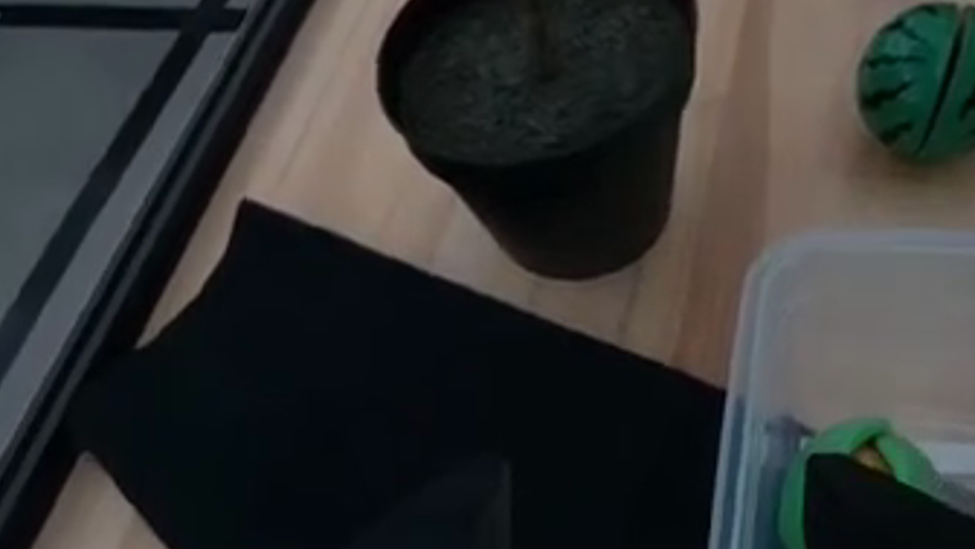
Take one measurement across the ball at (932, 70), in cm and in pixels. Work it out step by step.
Physical size ≈ 6.3 cm
Opposite edges: (903, 13), (972, 150)
Size in the image = sqrt((972 - 903)^2 + (150 - 13)^2) = 153 px
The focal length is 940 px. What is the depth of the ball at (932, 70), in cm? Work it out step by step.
Distance from the camera = focal length * physical size / size in the image = 940 * 6.3 / 153 = 38.7 cm
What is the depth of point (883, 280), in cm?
30.4
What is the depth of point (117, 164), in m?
1.854
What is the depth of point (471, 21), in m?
0.390
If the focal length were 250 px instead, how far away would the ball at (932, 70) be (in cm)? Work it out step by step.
Distance from the camera = focal length * physical size / size in the image = 250 * 6.3 / 153 = 10.3 cm
